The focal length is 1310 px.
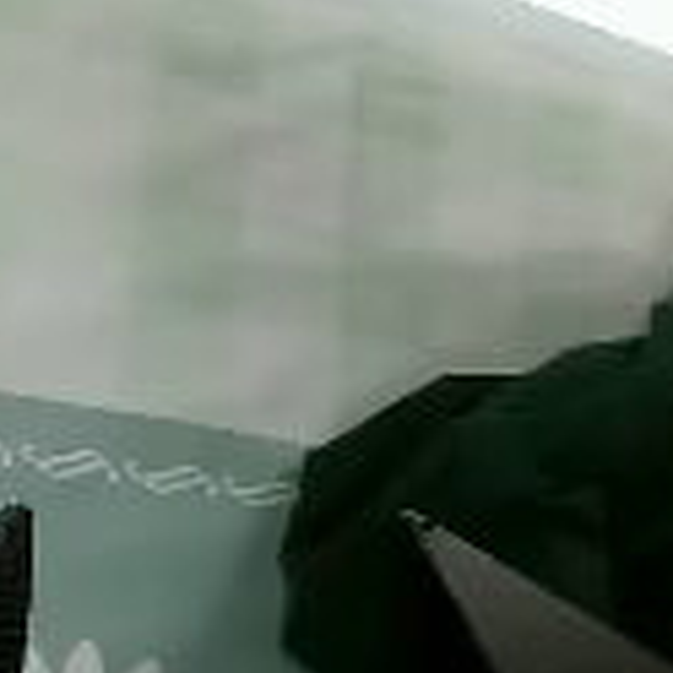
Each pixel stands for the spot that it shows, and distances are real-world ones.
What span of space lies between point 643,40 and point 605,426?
0.191m

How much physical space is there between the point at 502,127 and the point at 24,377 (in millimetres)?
218

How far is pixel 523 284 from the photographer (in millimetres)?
503

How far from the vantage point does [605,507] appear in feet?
1.481

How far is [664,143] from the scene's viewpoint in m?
0.555

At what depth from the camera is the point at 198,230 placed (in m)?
0.439

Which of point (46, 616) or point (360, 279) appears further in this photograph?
point (360, 279)

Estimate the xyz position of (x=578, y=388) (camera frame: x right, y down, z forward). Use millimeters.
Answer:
(84, 18, 461)

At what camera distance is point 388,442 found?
442mm

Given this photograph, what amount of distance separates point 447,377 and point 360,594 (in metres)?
0.090

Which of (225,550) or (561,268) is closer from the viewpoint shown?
(225,550)

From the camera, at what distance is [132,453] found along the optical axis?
411mm

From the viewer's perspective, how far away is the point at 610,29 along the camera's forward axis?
0.553 meters

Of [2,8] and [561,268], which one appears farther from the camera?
[561,268]

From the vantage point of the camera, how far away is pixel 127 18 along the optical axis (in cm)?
44.1

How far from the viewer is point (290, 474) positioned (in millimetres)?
437

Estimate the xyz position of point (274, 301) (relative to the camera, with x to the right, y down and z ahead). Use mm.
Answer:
(-21, -12, 448)

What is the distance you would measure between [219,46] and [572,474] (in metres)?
0.192

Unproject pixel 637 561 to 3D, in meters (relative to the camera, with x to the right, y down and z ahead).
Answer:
(0.103, 0.077, 0.455)

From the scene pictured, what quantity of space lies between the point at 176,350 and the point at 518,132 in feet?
0.572

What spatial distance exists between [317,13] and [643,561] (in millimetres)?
227
